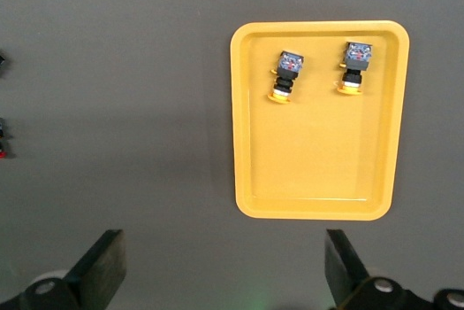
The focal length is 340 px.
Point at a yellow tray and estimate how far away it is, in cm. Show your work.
Position in the image: (315, 155)
Opposite edges: (319, 22), (319, 219)
Apparent size = 219 − 22 = 197 px
Real size ≈ 33.7 cm
Depth = focal length × real size / apparent size = 340 × 33.7 / 197 = 58.2 cm
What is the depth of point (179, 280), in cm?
70.5
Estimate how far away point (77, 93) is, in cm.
60.2
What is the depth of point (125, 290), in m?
0.726
